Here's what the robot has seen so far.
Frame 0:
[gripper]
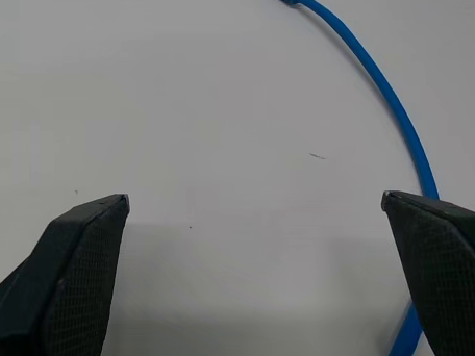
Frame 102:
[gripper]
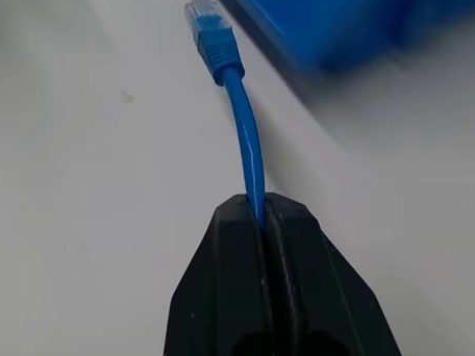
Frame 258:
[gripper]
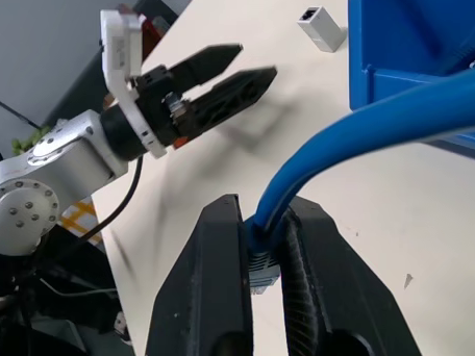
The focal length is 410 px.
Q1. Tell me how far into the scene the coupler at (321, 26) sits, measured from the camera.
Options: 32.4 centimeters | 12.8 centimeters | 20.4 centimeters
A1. 32.4 centimeters

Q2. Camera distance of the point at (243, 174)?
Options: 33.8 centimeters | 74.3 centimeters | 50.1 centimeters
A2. 33.8 centimeters

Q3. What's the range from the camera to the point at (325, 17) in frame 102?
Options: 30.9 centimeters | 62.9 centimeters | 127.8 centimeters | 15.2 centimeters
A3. 15.2 centimeters

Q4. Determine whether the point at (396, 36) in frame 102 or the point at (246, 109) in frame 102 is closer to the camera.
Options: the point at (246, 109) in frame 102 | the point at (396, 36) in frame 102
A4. the point at (246, 109) in frame 102

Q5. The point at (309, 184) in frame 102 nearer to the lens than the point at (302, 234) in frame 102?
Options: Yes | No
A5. No

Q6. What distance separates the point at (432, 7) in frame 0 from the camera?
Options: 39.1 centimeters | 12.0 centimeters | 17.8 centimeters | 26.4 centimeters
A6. 26.4 centimeters

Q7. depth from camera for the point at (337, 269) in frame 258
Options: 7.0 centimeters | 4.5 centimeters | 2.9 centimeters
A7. 7.0 centimeters

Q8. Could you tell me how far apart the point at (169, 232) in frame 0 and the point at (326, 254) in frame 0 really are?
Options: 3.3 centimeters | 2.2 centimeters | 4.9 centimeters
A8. 4.9 centimeters

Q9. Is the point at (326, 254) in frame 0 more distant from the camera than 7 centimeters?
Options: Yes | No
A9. Yes

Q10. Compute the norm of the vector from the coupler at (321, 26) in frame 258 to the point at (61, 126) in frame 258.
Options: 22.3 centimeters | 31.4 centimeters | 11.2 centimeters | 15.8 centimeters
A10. 22.3 centimeters

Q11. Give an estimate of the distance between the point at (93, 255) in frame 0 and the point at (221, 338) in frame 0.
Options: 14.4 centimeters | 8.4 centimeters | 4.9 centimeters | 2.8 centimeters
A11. 4.9 centimeters

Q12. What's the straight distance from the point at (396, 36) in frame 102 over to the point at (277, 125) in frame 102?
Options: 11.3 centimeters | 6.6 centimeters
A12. 6.6 centimeters

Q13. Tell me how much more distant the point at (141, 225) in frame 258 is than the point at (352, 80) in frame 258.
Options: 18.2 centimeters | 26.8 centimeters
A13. 18.2 centimeters

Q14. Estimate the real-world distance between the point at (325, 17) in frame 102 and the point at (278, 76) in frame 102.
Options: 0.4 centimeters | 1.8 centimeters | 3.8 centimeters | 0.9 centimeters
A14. 3.8 centimeters

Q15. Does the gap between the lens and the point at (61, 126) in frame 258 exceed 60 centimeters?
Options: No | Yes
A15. No

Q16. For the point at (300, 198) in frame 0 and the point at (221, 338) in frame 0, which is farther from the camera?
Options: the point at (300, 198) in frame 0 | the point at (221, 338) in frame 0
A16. the point at (300, 198) in frame 0

